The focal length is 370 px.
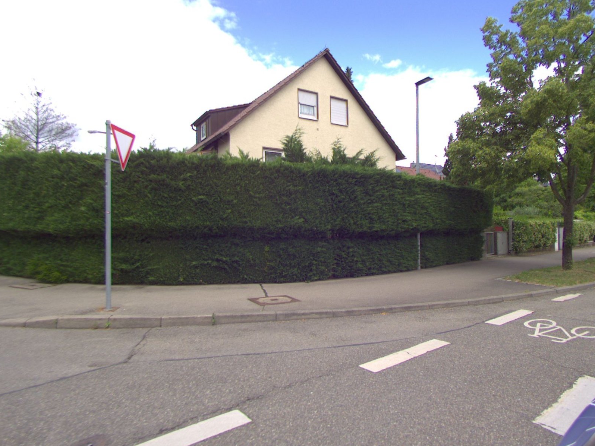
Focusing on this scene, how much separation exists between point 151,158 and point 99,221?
1.75 metres

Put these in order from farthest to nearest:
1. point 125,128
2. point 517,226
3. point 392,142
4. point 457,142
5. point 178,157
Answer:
1. point 392,142
2. point 517,226
3. point 457,142
4. point 178,157
5. point 125,128

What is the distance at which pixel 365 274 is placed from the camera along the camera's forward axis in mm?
10338

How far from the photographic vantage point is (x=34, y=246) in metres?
9.15

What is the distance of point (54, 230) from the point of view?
27.9ft

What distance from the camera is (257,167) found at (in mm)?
8564

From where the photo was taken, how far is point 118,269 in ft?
27.9

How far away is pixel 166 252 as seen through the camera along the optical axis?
855 cm

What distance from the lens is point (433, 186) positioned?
11.9 meters

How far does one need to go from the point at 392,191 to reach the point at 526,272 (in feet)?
15.4

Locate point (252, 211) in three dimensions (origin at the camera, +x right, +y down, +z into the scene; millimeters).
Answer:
(-1018, -252, 8503)

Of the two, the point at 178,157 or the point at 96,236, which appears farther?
the point at 96,236

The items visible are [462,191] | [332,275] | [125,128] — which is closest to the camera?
[125,128]

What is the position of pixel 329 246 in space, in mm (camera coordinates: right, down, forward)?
(833, 585, 9693)

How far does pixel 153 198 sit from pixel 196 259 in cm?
160

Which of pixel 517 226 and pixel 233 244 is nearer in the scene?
pixel 233 244

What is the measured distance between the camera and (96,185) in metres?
8.21

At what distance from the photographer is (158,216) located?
26.5 ft

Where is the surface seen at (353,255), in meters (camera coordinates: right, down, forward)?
(1.53, 0.83, 10.06)

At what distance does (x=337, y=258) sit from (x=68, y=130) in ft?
127

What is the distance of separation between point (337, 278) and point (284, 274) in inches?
57.7

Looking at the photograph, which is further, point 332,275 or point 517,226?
point 517,226

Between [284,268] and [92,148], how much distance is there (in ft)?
17.6
